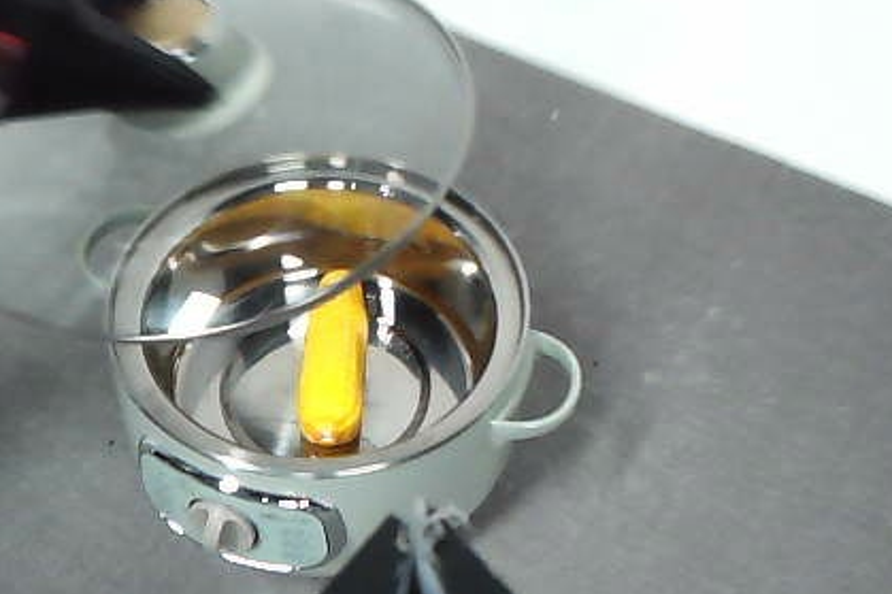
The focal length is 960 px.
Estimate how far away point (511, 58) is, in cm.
89.1
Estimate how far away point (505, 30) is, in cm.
88.8
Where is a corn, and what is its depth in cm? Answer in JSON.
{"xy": [337, 369], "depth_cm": 56.1}
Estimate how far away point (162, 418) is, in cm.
49.0
